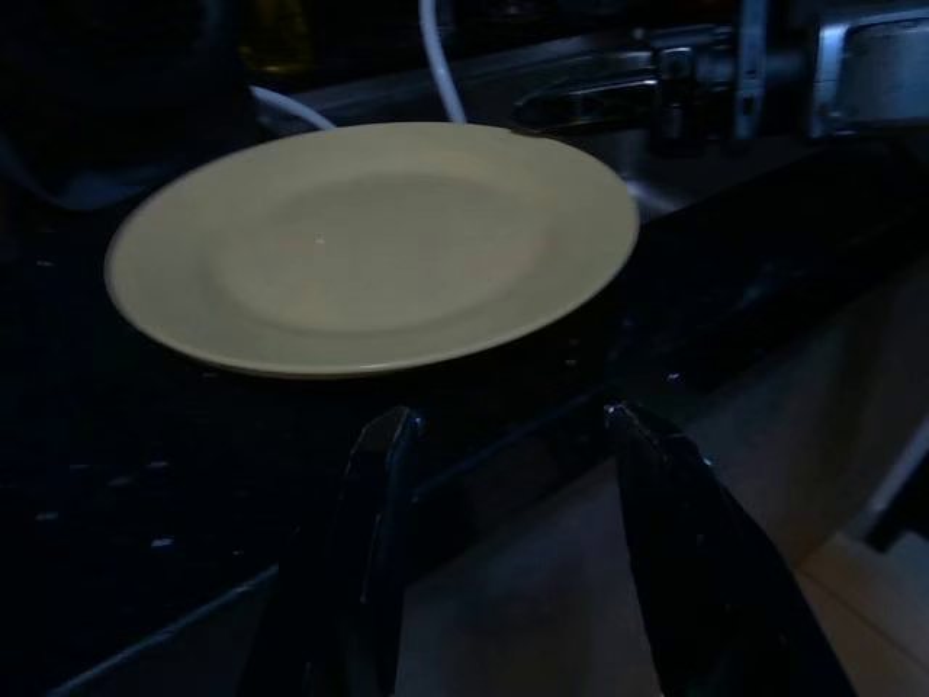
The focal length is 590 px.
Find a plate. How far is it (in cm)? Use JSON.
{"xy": [356, 250], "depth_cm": 26.9}
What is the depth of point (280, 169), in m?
0.323
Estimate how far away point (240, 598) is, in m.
0.143
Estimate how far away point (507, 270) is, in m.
0.249
